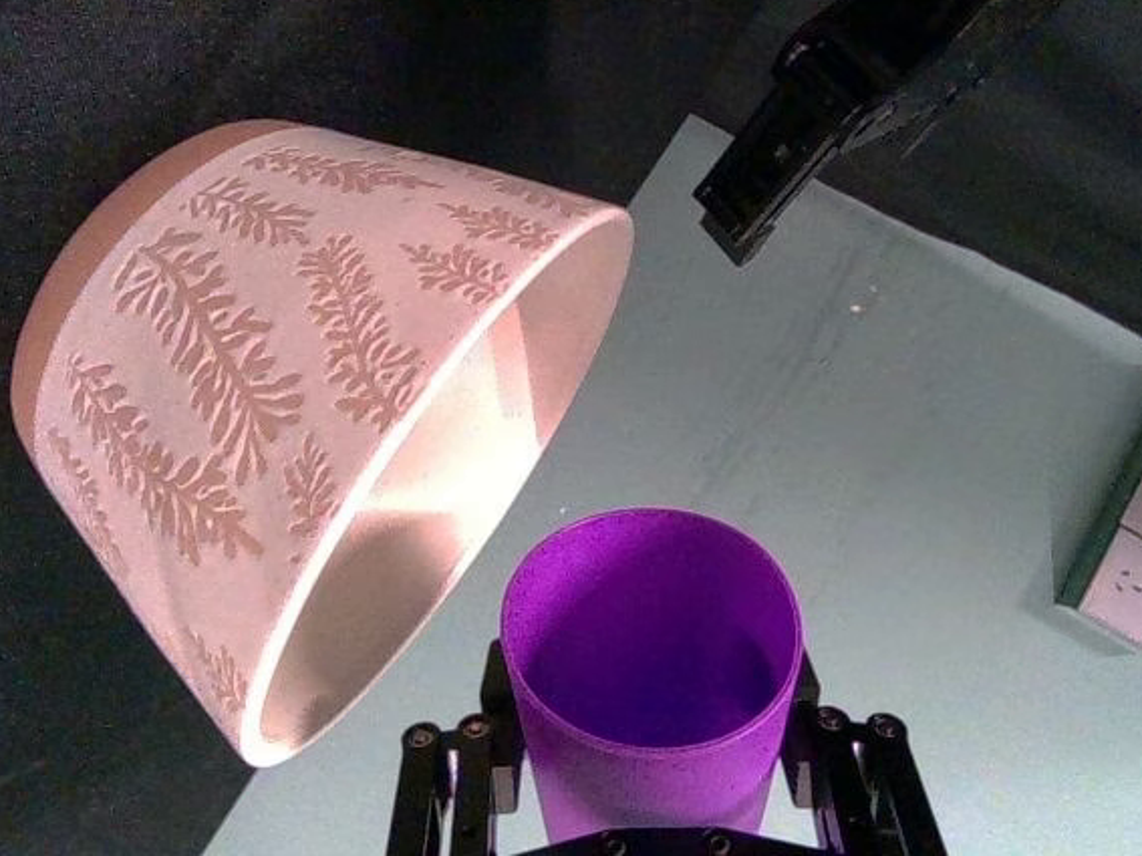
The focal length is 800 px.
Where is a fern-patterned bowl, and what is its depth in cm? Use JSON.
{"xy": [210, 333], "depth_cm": 12.6}
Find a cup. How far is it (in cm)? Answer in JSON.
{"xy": [655, 665], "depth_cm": 16.7}
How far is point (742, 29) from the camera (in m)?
0.523
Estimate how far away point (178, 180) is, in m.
0.144
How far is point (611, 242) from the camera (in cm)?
18.3
